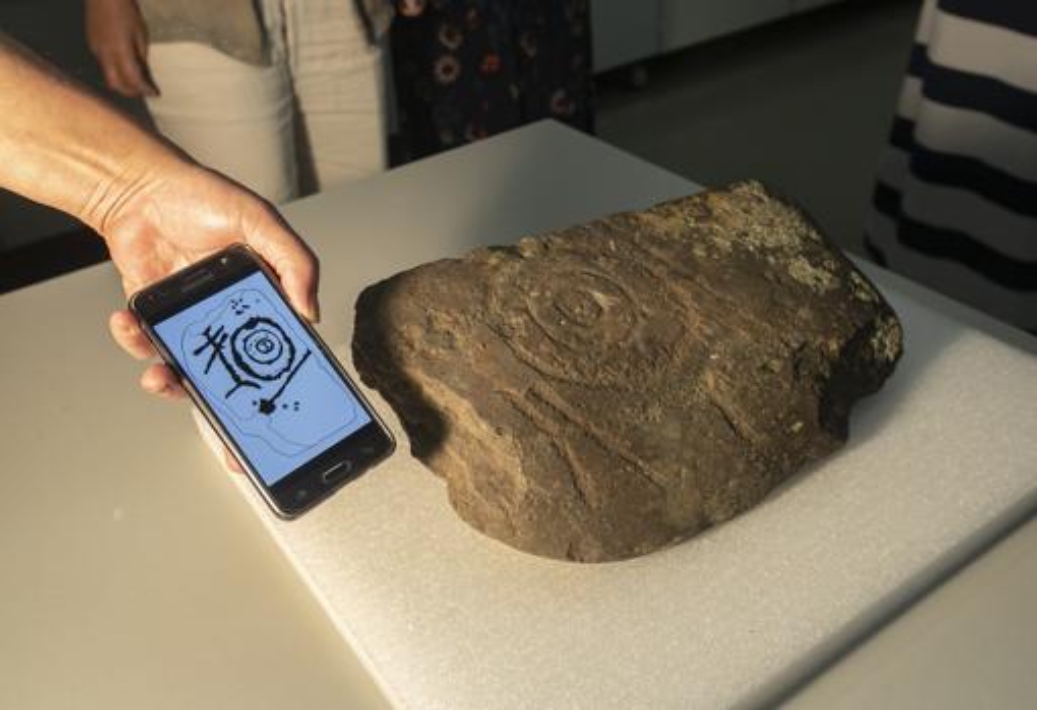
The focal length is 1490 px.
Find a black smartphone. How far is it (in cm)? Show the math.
Location: (263, 379)
Edge pixels: (177, 273), (344, 483)
Span in the image = √((344 - 177)² + (483 - 273)²) = 268 px
True span ≈ 14.2 cm
Distance from the camera = focal length × true span / span in the image = 1490 × 14.2 / 268 = 78.9 cm
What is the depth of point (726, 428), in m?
0.787
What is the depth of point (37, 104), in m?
0.880
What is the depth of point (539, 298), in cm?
83.5
